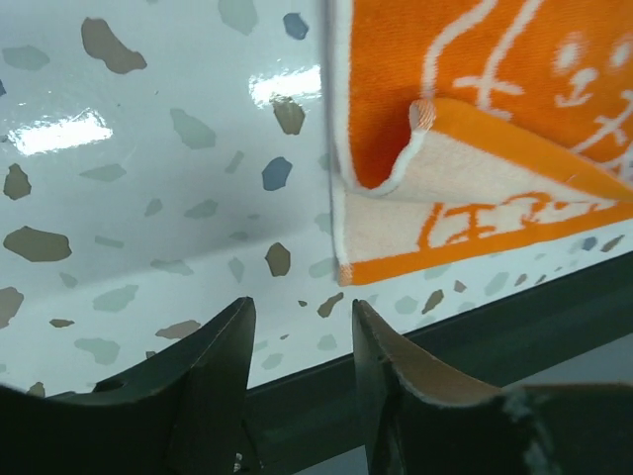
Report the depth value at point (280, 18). ~13.3 centimeters.
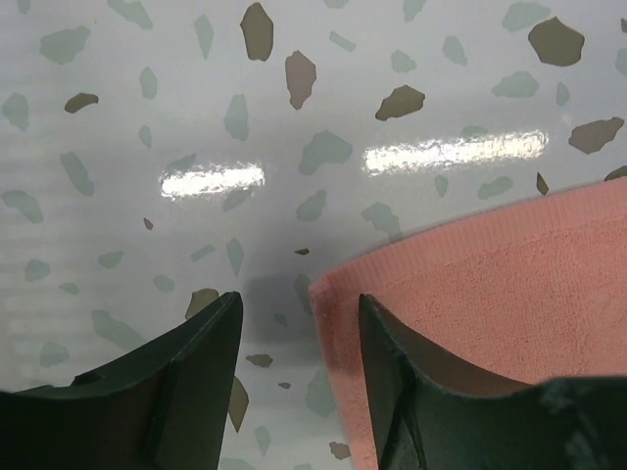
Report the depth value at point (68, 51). ~14.6 centimeters.
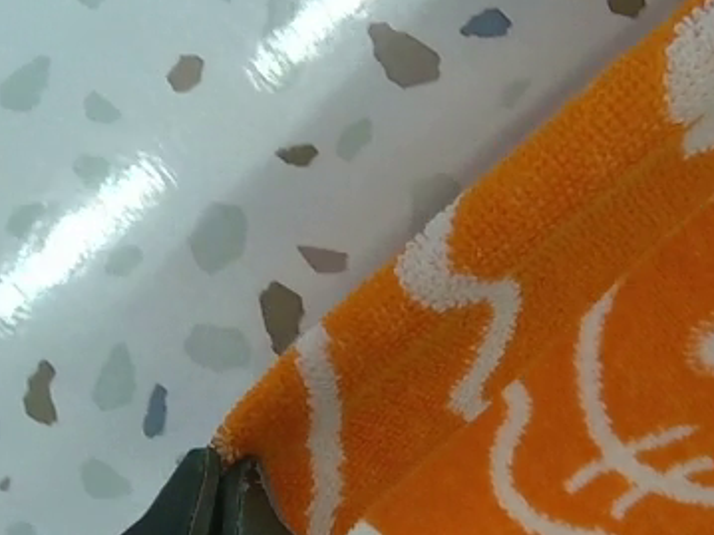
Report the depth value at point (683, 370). ~21.1 centimeters.
